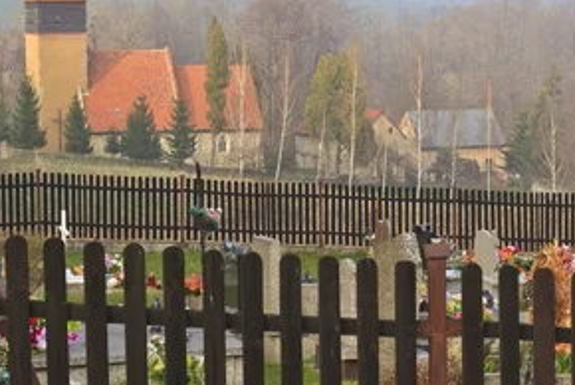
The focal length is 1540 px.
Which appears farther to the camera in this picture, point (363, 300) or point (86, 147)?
point (86, 147)

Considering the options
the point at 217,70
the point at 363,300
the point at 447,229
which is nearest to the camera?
the point at 363,300

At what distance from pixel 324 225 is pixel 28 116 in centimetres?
5601

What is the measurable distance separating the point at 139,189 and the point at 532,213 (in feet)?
18.4

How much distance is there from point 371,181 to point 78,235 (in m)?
50.2

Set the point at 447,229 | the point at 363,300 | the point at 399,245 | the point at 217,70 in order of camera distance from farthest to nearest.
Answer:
1. the point at 217,70
2. the point at 447,229
3. the point at 399,245
4. the point at 363,300

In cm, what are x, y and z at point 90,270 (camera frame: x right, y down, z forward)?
(-75, 30, 589)

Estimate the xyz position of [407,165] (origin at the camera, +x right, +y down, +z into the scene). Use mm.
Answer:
(6155, -1369, 78930)

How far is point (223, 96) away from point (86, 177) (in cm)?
5215

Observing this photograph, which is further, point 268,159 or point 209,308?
point 268,159

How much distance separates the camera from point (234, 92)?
7505cm

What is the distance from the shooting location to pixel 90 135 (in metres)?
79.1

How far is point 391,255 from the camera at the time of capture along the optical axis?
1283 cm

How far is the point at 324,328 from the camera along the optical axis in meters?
5.67

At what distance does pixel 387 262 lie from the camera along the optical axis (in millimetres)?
12793

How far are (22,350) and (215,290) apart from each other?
861 millimetres

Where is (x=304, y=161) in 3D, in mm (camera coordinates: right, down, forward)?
(834, -1519, 76170)

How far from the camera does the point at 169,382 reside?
5.89 metres

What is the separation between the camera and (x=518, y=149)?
7688 cm

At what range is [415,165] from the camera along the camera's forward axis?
7935 cm

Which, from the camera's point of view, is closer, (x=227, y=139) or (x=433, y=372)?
(x=433, y=372)

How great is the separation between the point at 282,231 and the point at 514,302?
16310 mm

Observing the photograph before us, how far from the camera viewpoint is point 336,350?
5688 mm
